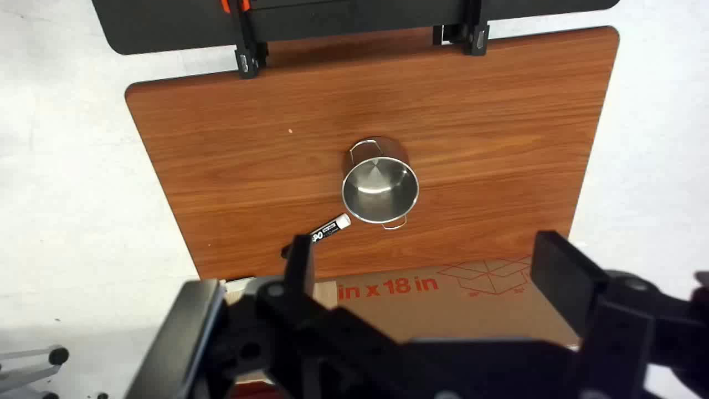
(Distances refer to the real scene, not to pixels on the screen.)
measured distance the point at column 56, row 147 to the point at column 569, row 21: 161.0 cm
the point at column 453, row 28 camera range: 48.1 cm
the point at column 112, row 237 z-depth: 151.0 cm
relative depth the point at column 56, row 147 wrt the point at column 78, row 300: -37.1 cm
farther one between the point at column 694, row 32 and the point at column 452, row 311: the point at column 694, row 32
